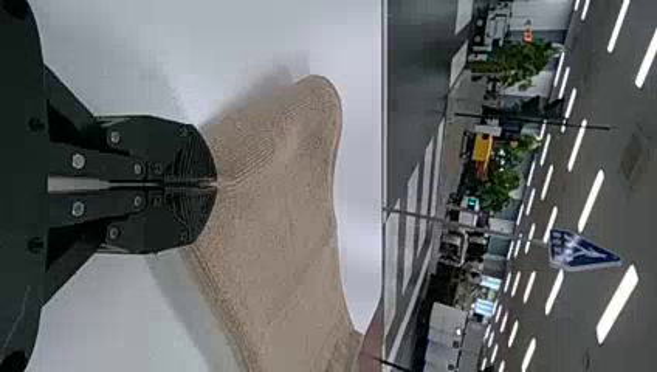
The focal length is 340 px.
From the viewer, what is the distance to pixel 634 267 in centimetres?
390.1

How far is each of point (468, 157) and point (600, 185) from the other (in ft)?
14.441

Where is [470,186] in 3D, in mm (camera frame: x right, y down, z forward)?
(4213, 65, 9962)

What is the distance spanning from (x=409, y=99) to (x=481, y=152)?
5.788 meters

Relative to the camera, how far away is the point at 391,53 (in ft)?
10.433

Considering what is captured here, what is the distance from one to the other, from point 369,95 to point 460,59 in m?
7.354

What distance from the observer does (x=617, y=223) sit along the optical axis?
4566 millimetres

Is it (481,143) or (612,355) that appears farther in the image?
(481,143)

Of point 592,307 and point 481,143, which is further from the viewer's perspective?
point 481,143

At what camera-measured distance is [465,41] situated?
7.021m

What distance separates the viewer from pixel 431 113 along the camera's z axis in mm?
5255

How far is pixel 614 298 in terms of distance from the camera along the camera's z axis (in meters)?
4.162

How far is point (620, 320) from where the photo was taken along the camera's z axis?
3936 mm

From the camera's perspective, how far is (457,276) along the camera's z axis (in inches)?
341.91

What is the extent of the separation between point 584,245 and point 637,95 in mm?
3615

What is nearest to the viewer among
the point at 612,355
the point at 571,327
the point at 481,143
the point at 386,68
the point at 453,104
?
the point at 386,68

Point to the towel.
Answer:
(279, 210)

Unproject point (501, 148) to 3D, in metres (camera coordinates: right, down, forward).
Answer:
(5.706, -1.210, 11.041)
